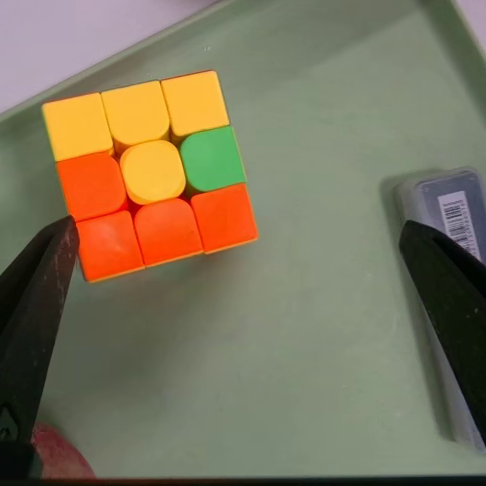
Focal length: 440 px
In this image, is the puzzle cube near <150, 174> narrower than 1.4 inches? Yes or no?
No
